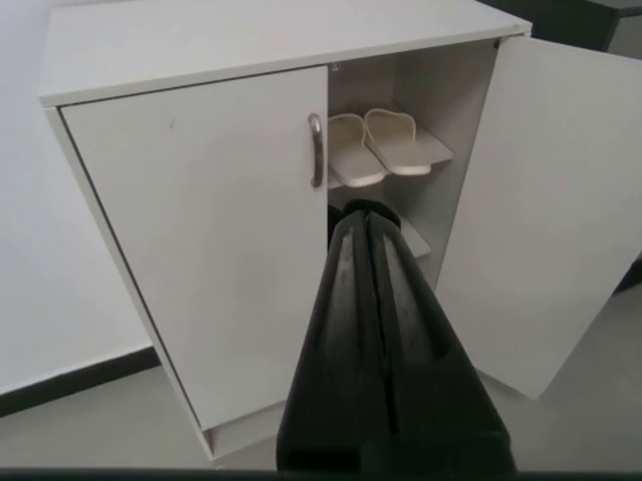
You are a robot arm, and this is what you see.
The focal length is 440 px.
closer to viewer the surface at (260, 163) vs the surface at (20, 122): surface at (260, 163)
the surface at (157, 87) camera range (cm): 36.9
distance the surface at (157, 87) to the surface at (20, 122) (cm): 36.5
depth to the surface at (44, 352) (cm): 87.0
